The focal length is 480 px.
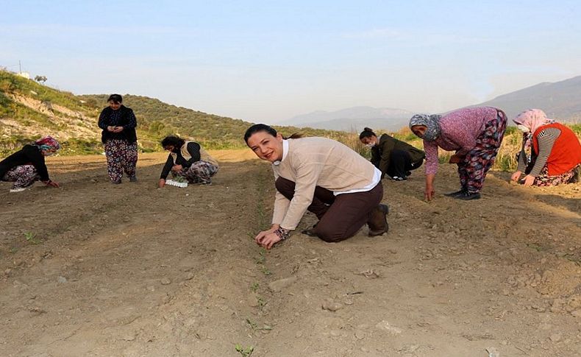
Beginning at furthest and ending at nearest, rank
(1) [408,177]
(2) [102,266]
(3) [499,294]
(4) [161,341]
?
1. (1) [408,177]
2. (2) [102,266]
3. (3) [499,294]
4. (4) [161,341]

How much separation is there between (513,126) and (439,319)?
11956 millimetres

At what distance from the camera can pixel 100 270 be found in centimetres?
315

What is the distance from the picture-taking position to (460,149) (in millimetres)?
5023

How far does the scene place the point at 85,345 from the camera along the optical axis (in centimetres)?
216

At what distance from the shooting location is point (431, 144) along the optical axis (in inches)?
189

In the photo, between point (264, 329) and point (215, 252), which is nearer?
point (264, 329)

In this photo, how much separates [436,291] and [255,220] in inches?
87.5

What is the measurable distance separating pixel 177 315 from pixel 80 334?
1.49ft

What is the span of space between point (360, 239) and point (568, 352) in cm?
185

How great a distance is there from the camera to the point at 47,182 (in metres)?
6.66

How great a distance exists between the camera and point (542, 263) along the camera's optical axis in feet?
9.55

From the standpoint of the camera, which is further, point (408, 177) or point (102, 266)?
point (408, 177)

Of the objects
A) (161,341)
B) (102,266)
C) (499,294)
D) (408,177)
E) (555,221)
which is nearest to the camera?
(161,341)

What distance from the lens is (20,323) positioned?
2410 mm

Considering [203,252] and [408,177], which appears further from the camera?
[408,177]

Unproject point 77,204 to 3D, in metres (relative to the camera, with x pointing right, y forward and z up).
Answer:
(-2.40, 5.38, -0.29)

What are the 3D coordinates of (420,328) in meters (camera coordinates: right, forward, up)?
(0.62, 2.27, -0.71)

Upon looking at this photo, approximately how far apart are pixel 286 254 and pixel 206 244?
27.9 inches

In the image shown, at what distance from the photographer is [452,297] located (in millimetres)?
2621

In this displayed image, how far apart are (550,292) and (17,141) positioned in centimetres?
1443

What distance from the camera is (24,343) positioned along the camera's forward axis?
7.25 feet

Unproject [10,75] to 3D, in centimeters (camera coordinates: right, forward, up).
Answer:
(-1237, 2114, 455)
